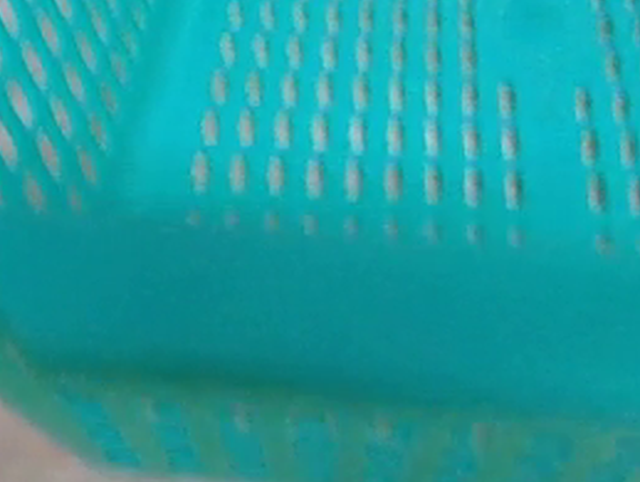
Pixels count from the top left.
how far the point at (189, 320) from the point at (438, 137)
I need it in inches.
6.4 inches
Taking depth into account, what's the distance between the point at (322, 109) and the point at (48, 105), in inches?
2.8 inches
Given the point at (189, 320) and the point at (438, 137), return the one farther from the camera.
the point at (438, 137)
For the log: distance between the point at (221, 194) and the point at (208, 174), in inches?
0.3 inches
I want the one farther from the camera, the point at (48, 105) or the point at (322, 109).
the point at (322, 109)
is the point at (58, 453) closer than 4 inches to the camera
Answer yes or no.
no
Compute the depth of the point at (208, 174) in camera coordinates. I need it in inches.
8.9 inches
